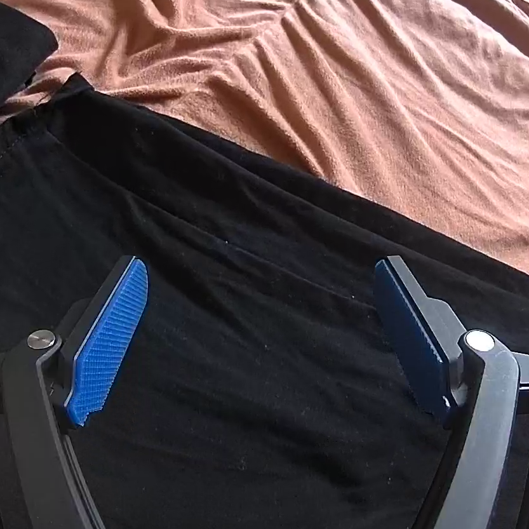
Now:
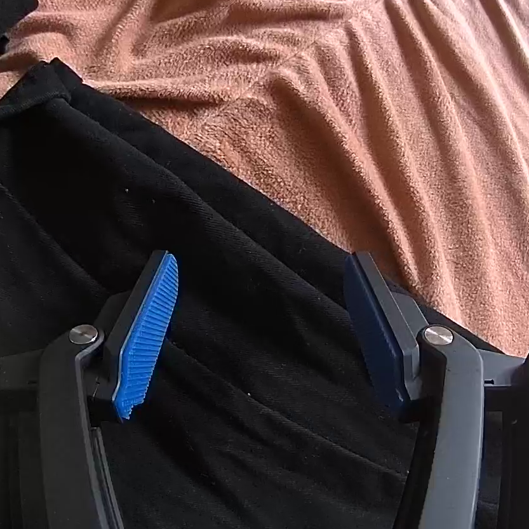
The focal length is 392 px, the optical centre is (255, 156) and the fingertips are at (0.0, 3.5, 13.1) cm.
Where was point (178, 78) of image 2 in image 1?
[151, 84]
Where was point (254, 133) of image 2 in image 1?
[203, 109]
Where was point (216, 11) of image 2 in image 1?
[168, 42]
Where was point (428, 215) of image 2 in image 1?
[327, 143]
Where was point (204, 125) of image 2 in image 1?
[171, 109]
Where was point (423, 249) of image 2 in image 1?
[326, 162]
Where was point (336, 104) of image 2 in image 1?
[252, 87]
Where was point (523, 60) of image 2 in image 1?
[397, 40]
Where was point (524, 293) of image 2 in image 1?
[419, 188]
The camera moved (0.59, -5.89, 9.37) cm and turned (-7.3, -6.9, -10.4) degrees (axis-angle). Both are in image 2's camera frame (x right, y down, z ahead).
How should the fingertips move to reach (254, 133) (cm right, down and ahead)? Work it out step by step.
Match in image 1: (203, 109)
Lens distortion: small
With the camera's turn undone = (203, 109) rotated by (7.3, 6.9, 10.4) degrees = (264, 53)
Shift in y = 53 - 133 = -80 px
Pixels from centre = 53 - 156 = -103 px
Depth = (focal length × move down - pixels from centre × move ahead) / shift = (392 × (-5.89) - (-103) × 9.37) / (-80) = (-2308.88 - (-965.11)) / (-80) = -1343.77 / (-80) = 16.8 cm
Right of the camera = (x - centre x) × depth / focal length = (254 - 255) × 16.8 / 392 = 0.0 cm
Down from the camera = (y - centre y) × depth / focal length = (133 - 156) × 16.8 / 392 = -1.0 cm
From the fingertips = (right, down, depth) - fingertips = (0.0, -1.0, 16.8) - (0.0, 3.5, 13.1) = (0.0, -4.5, 3.7) cm
Would closing now pinch that exact spot? no
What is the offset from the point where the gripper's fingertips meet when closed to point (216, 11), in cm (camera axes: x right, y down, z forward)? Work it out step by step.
Match in image 1: (168, 42)
Lens distortion: too large to triangulate
Depth ≈ 18.1 cm
Right of the camera ≈ -1.9 cm
Down from the camera ≈ -7.0 cm
From the fingertips = (right, down, depth) - fingertips = (-1.9, -7.0, 18.1) - (0.0, 3.5, 13.1) = (-1.9, -10.5, 5.0) cm
Would closing now pinch that exact spot? no
